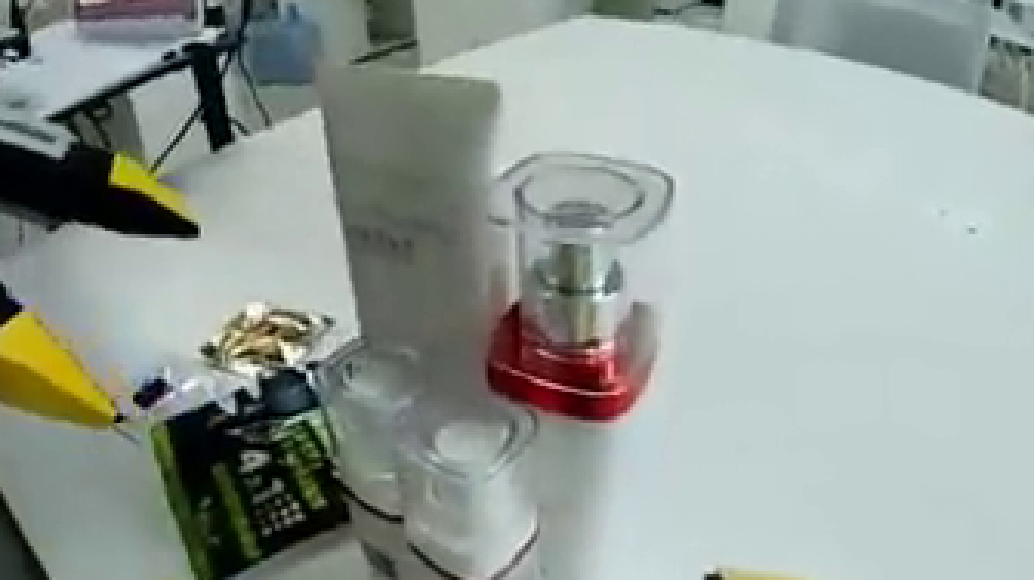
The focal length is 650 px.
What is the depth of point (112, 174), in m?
0.241
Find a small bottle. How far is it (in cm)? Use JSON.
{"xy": [464, 482], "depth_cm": 13.8}
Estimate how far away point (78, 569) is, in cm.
24.1
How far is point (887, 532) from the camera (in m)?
0.220
